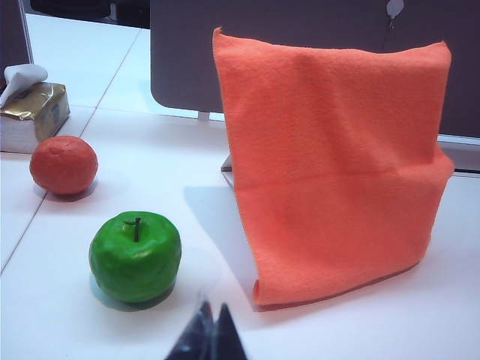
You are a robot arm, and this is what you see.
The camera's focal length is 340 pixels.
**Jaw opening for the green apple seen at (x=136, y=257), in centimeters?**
8 centimeters

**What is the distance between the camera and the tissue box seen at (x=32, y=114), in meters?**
0.47 meters

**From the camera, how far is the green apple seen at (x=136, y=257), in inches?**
11 inches

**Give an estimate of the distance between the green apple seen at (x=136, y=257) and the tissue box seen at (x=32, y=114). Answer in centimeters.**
32 centimeters

